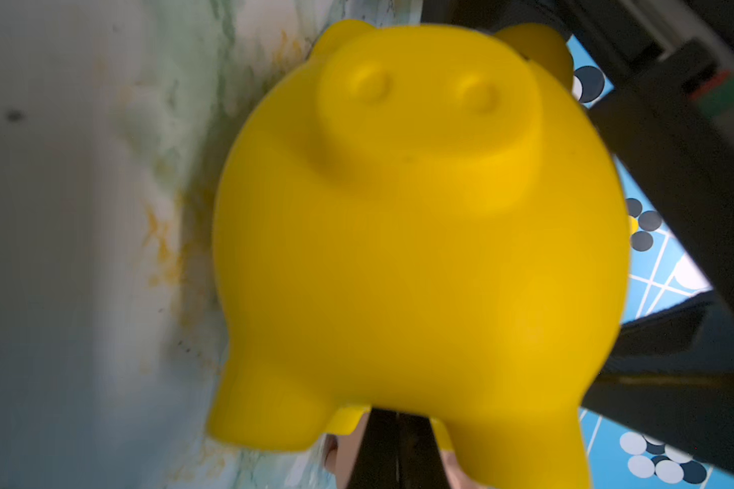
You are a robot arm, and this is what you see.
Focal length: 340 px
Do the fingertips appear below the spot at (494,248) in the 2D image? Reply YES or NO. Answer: YES
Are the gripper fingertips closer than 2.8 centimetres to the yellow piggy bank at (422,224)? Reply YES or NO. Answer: NO
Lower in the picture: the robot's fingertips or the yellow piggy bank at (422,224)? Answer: the robot's fingertips
